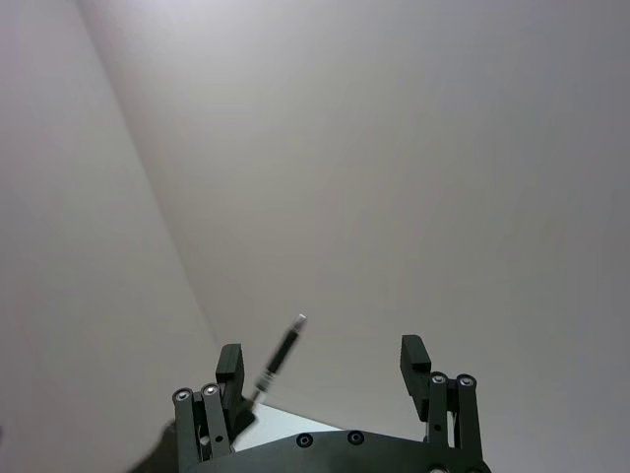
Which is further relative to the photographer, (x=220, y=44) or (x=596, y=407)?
(x=220, y=44)

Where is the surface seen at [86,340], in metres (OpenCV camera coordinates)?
(-0.450, 0.205, 0.762)

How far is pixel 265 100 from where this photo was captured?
0.503m

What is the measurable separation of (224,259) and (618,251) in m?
0.621

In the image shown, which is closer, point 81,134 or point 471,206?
point 471,206

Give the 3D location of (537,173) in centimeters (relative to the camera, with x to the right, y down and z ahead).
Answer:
(17.9, -5.0, 30.6)

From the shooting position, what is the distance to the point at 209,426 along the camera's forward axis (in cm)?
12.0

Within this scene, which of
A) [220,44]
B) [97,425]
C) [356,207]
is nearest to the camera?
[356,207]

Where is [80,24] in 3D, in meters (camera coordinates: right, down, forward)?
(-0.498, -0.455, 0.821)

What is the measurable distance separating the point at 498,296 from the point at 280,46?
14.09 inches

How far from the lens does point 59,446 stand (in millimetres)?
715

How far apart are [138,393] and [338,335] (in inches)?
19.76

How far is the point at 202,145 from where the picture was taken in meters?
0.665

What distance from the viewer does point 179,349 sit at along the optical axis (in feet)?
2.904

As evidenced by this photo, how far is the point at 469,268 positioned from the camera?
1.266 ft

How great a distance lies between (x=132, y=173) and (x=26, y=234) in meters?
0.238

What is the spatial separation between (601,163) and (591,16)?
97 mm

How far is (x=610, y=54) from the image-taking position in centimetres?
24.5

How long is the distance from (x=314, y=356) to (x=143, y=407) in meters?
0.431

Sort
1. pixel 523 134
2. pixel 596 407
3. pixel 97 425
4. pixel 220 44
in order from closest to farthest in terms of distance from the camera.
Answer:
pixel 523 134
pixel 596 407
pixel 220 44
pixel 97 425

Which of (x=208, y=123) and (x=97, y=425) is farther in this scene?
(x=97, y=425)

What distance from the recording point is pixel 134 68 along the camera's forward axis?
29.03 inches

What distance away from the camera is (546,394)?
377 mm
